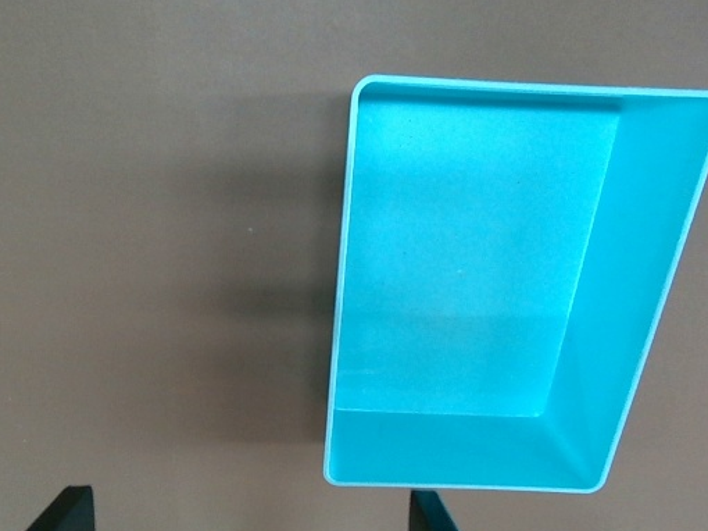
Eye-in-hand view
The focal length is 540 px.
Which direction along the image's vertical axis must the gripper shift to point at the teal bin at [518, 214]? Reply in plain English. Head up to aim at the teal bin.
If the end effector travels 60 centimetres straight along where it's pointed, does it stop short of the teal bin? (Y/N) N.
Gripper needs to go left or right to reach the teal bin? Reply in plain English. Pretty sure it's right.
